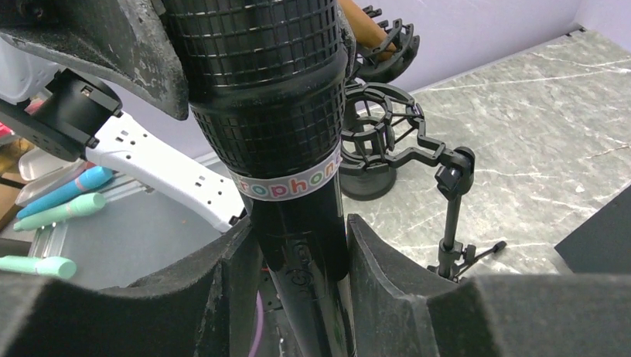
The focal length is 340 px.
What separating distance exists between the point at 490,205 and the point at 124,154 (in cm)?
52.8

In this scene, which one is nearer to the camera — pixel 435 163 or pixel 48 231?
pixel 435 163

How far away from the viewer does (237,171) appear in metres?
0.10

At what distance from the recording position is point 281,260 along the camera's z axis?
124mm

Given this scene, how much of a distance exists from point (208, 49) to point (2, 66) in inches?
13.72

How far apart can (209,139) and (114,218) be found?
2.480 feet

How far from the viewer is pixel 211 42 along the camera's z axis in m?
0.07

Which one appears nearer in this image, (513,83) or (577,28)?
(513,83)

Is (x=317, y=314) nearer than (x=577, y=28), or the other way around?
(x=317, y=314)

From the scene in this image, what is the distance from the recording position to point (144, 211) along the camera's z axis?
71.7cm

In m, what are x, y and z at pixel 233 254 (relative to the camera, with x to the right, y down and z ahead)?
(-0.023, 0.021, 0.094)

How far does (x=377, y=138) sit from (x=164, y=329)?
0.23 m

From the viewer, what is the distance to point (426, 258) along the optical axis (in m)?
0.51

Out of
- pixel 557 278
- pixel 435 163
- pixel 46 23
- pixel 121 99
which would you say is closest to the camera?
pixel 557 278

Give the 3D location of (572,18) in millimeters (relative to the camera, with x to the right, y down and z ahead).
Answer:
(571, -354, 731)

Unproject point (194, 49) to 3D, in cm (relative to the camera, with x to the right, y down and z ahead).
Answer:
(-2.7, -2.9, 7.6)

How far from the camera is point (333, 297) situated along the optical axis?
0.458ft

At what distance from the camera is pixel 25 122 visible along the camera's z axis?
0.34 metres

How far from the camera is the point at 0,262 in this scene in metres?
0.71

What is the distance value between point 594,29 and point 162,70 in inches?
36.56

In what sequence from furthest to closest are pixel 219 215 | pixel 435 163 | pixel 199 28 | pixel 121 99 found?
pixel 121 99, pixel 219 215, pixel 435 163, pixel 199 28

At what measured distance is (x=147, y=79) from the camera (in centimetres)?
7.6

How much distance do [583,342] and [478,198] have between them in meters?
0.57
